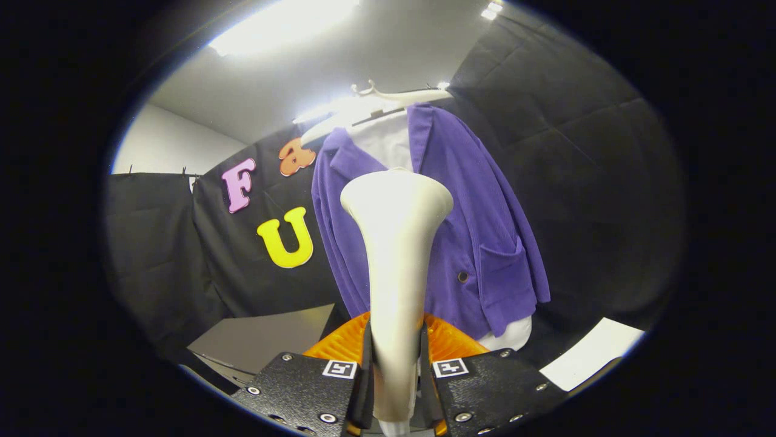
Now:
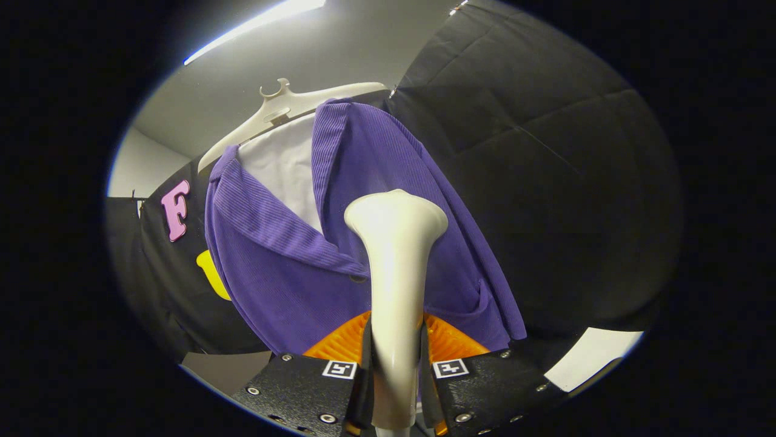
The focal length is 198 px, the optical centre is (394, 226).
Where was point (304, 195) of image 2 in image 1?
[403, 164]
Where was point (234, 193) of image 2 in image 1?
[353, 160]
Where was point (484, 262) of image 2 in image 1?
[517, 219]
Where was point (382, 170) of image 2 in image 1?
[456, 155]
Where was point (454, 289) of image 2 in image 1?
[496, 233]
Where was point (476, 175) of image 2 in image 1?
[520, 167]
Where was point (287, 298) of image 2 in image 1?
hidden
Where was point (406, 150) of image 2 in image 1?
[469, 143]
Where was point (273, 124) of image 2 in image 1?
[371, 115]
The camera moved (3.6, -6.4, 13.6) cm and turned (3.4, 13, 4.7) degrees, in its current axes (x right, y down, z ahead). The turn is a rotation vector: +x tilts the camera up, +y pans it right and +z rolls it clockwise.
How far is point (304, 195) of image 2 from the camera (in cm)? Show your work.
Same point in image 1: (403, 164)
Lens distortion: too large to triangulate
Depth by eye ≈ 21.7 cm
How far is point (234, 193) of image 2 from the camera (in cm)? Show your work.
Same point in image 1: (353, 160)
Lens distortion: too large to triangulate
Depth by eye ≈ 18.1 cm
